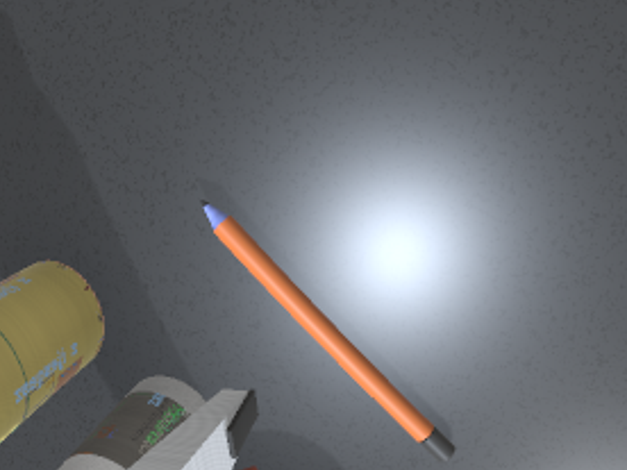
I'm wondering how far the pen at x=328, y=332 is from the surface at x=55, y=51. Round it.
Approximately 17cm.
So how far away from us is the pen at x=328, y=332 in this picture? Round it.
Approximately 25cm.
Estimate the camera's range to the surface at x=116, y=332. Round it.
Approximately 29cm.
